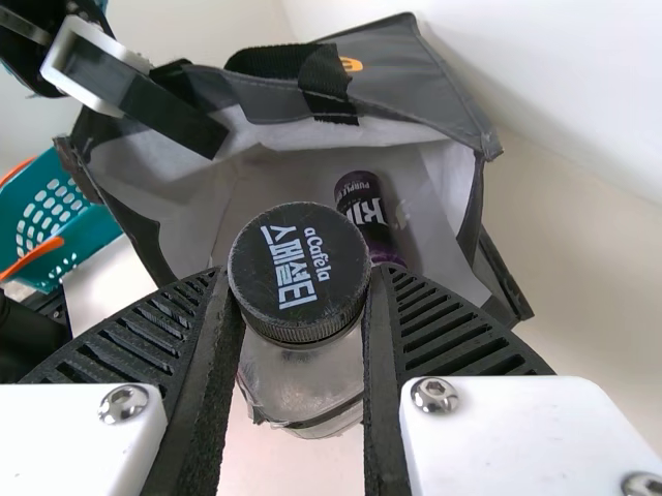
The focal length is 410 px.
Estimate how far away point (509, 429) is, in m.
0.058
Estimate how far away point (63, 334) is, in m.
0.533
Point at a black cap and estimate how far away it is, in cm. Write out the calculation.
Position in the image: (300, 260)
Edge pixels: (271, 209), (330, 335)
Size in the image = √((330 - 271)² + (335 - 209)²) = 139 px
True size ≈ 3.9 cm
Depth = focal length · true size / size in the image = 410 · 3.9 / 139 = 11.5 cm
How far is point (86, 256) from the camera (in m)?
0.592
